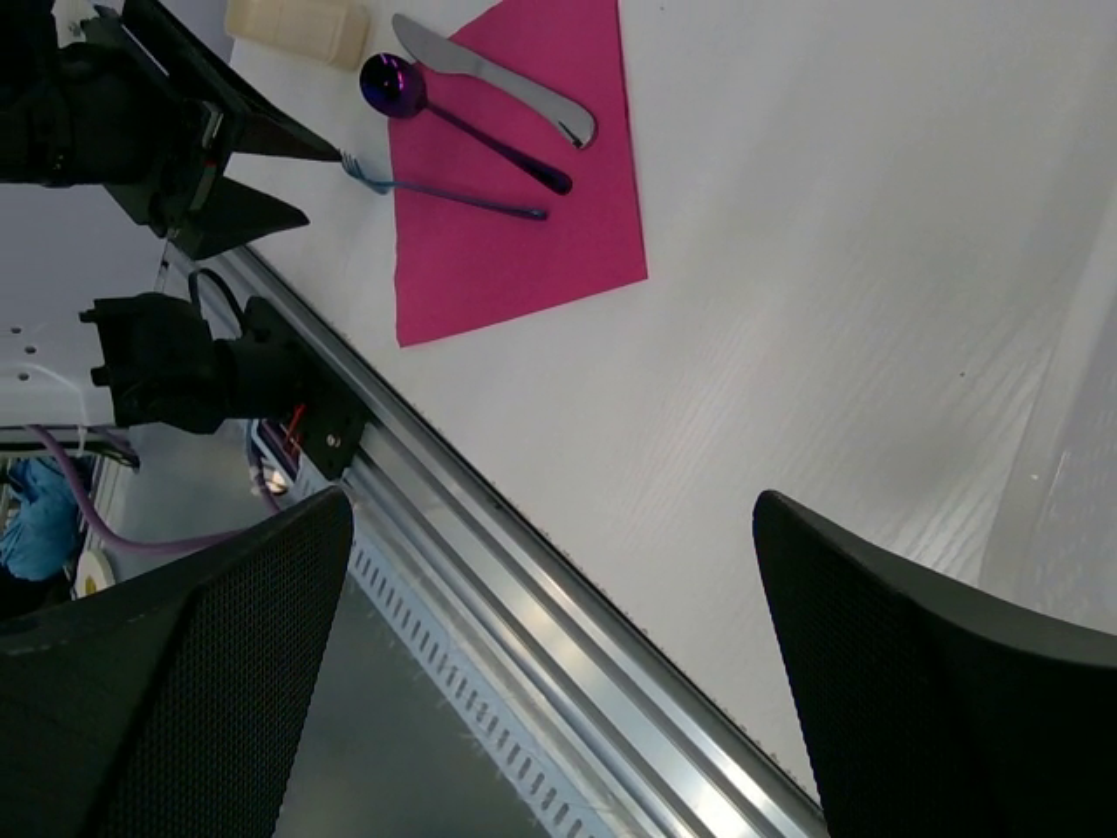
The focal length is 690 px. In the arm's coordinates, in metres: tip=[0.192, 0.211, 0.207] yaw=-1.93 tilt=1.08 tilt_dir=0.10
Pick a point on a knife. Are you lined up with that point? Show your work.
Knife: pixel (440, 53)
Where the gripper would land, going straight down: (837, 476)
Gap right in the image ≈ -0.251 m
Gap up in the image ≈ 0.276 m
Image right, in the arm's axes = (cos(yaw), sin(yaw)) = (cos(-1.93), sin(-1.93)) = (-0.352, -0.936)
Image up, in the arm's axes = (-sin(yaw), cos(yaw)) = (0.936, -0.352)
Move = gap right * image right + gap up * image up = -0.251 * (-0.352, -0.936) + 0.276 * (0.936, -0.352) = (0.347, 0.138) m
Goal = tip + move = (0.192, 0.211) + (0.347, 0.138) = (0.539, 0.349) m
Distance to move = sqrt(0.347^2 + 0.138^2) = 0.373 m
Lined up (within 0.02 m)? 0.373 >= 0.02, so no
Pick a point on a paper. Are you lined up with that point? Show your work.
Paper: pixel (475, 269)
Where the gripper would land, going straight down: (837, 476)
Gap right in the image ≈ -0.223 m
Gap up in the image ≈ 0.125 m
Image right, in the arm's axes = (cos(yaw), sin(yaw)) = (cos(-1.93), sin(-1.93)) = (-0.352, -0.936)
Image up, in the arm's axes = (-sin(yaw), cos(yaw)) = (0.936, -0.352)
Move = gap right * image right + gap up * image up = -0.223 * (-0.352, -0.936) + 0.125 * (0.936, -0.352) = (0.195, 0.165) m
Goal = tip + move = (0.192, 0.211) + (0.195, 0.165) = (0.387, 0.376) m
Distance to move = sqrt(0.195^2 + 0.165^2) = 0.255 m
Lined up (within 0.02 m)? 0.255 >= 0.02, so no
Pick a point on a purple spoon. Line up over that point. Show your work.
Purple spoon: pixel (393, 86)
Where the gripper would land, going straight down: (837, 476)
Gap right in the image ≈ -0.281 m
Gap up in the image ≈ 0.257 m
Image right, in the arm's axes = (cos(yaw), sin(yaw)) = (cos(-1.93), sin(-1.93)) = (-0.352, -0.936)
Image up, in the arm's axes = (-sin(yaw), cos(yaw)) = (0.936, -0.352)
Move = gap right * image right + gap up * image up = -0.281 * (-0.352, -0.936) + 0.257 * (0.936, -0.352) = (0.339, 0.173) m
Goal = tip + move = (0.192, 0.211) + (0.339, 0.173) = (0.531, 0.384) m
Distance to move = sqrt(0.339^2 + 0.173^2) = 0.381 m
Lined up before moving (within 0.02 m)? 0.381 >= 0.02, so no
